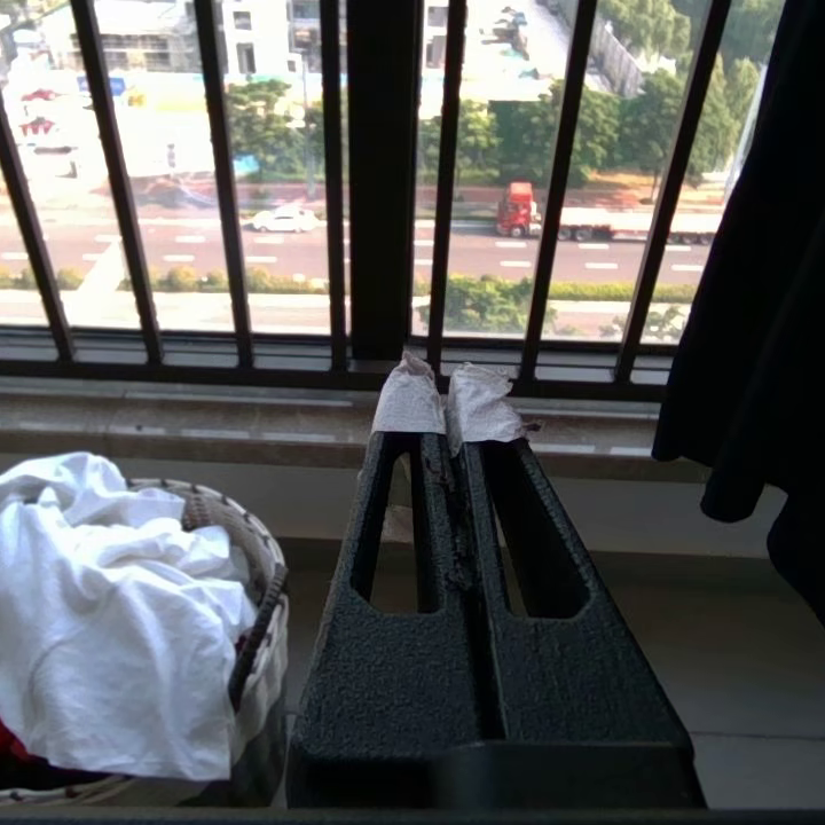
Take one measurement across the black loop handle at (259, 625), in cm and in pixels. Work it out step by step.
Actual span ≈ 12.2 cm
Endpoints: (231, 700), (282, 565)
Span in pixels = sqrt((282 - 231)^2 + (700 - 565)^2) = 144 px
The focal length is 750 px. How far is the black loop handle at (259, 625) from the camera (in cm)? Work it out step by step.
Depth = focal length * actual span / span in pixels = 750 * 12.2 / 144 = 63.5 cm
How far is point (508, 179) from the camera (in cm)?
91.2
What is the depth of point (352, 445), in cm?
101.0
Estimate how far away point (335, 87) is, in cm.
83.9
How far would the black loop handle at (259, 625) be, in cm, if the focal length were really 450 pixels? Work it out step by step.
Depth = focal length * actual span / span in pixels = 450 * 12.2 / 144 = 38.1 cm
